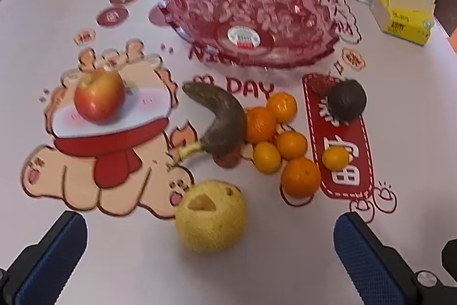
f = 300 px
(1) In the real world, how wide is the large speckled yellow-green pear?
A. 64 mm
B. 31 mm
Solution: A. 64 mm
